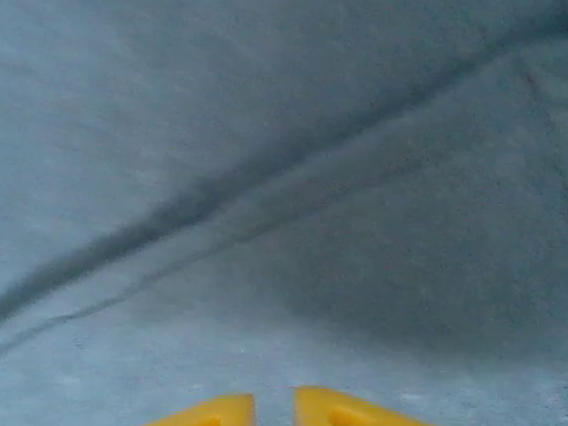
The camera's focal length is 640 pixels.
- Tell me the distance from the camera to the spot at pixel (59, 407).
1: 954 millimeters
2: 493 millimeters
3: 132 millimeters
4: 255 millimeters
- 3
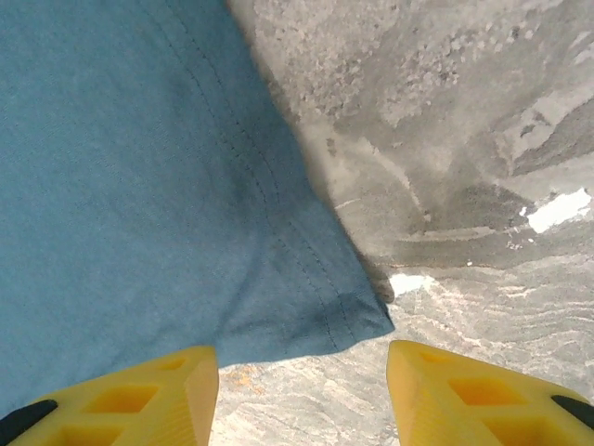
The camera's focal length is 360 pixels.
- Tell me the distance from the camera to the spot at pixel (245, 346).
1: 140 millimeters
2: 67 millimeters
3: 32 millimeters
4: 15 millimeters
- 1
